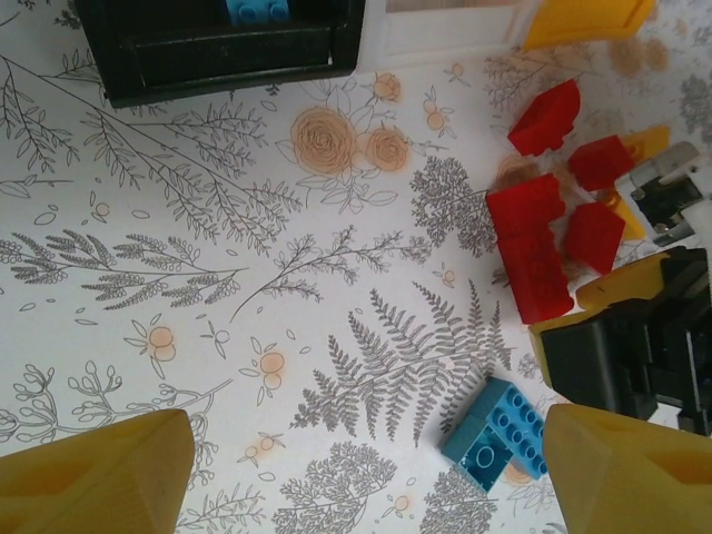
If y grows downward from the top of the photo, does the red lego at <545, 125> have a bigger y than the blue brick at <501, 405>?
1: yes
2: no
2
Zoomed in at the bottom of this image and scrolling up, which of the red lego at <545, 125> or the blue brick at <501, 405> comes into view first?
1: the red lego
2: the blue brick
2
